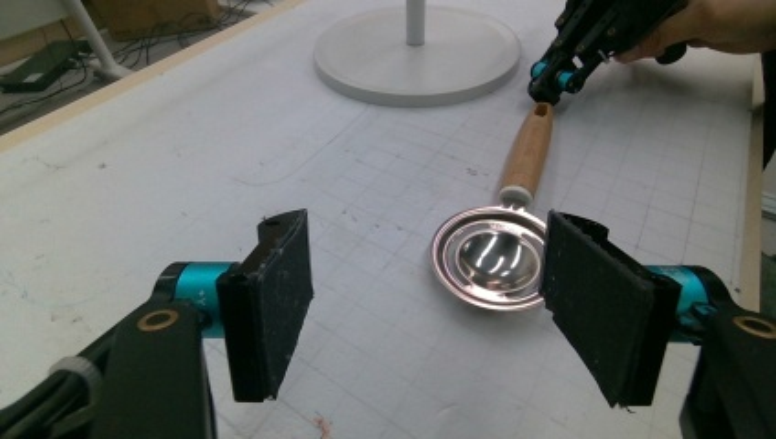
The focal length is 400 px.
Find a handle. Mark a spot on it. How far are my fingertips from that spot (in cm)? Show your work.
Where the fingertips would meet: pixel (422, 245), depth ≈ 11.4 cm
Handle: pixel (524, 167), depth ≈ 25.7 cm
Ahead = object depth - fingertip depth = 25.7 - 11.4 = 14.3 cm
Right of the fingertips ≈ 7.9 cm
Down from the fingertips ≈ -4.1 cm
Total distance = sqrt(ahead^2 + right^2 + down^2) = sqrt(14.3^2 + 7.9^2 + (-4.1)^2) = 16.8 cm
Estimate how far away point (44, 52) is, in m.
1.78
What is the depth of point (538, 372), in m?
0.19
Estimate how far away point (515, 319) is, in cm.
20.5
